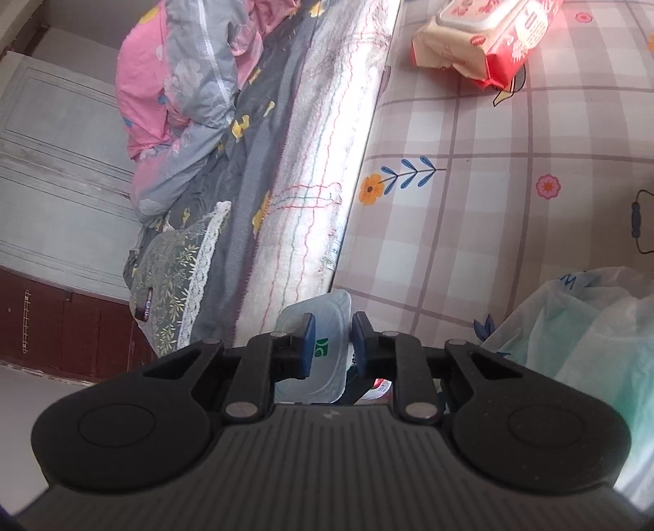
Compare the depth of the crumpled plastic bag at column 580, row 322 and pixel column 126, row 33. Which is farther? pixel column 126, row 33
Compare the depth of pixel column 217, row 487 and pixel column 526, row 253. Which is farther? pixel column 526, row 253
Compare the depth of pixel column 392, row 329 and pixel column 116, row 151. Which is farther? pixel column 116, row 151
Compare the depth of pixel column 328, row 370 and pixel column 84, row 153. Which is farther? pixel column 84, row 153
